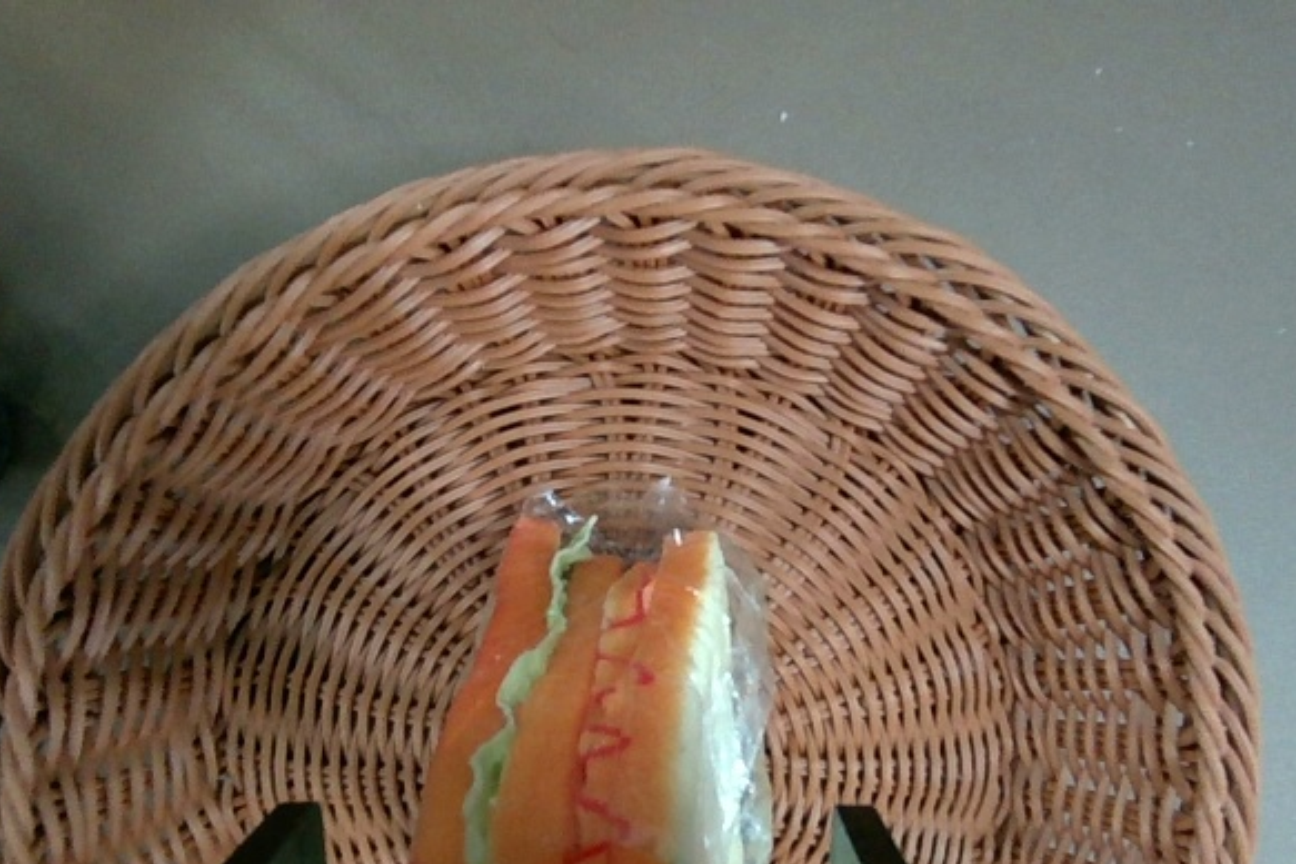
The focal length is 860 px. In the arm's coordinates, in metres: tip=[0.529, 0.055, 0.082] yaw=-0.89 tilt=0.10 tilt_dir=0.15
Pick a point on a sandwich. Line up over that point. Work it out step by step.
Sandwich: at (601, 776)
Going straight down, the gripper lands at: (584, 820)
Error right in the picture: about 0.003 m
Error up in the picture: about 0.017 m
Picture right, in the arm's axes = (cos(yaw), sin(yaw)) = (cos(-0.89), sin(-0.89)) = (0.629, -0.777)
Picture up, in the arm's axes = (-sin(yaw), cos(yaw)) = (0.777, 0.629)
Move = error right * picture right + error up * picture up = 0.003 * (0.629, -0.777) + 0.017 * (0.777, 0.629) = (0.015, 0.008) m
New position = tip + move = (0.529, 0.055) + (0.015, 0.008) = (0.544, 0.063) m
Distance to move = sqrt(0.015^2 + 0.008^2) = 0.017 m
Already lined up (within 0.02 m)? 0.017 < 0.02, so yes
